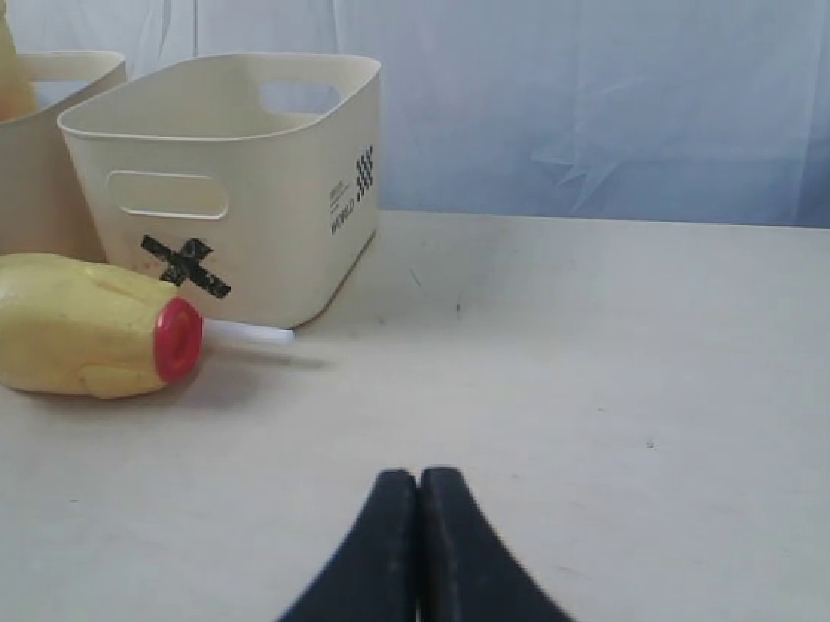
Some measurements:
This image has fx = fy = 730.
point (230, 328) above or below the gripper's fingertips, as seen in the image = above
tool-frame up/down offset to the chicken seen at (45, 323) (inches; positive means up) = -2.8
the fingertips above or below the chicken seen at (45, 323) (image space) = below
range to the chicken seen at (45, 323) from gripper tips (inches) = 14.1
